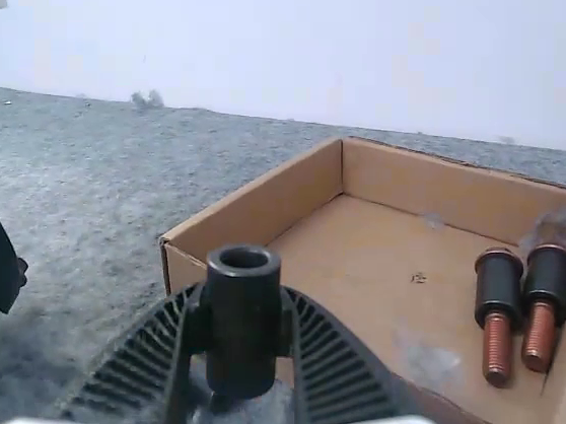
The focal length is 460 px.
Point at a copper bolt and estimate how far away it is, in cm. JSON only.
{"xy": [540, 337], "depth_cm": 18.0}
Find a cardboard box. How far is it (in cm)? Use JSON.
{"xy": [346, 210], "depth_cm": 29.2}
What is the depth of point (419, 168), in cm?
26.4
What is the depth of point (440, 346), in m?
0.196
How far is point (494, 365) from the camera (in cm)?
17.6
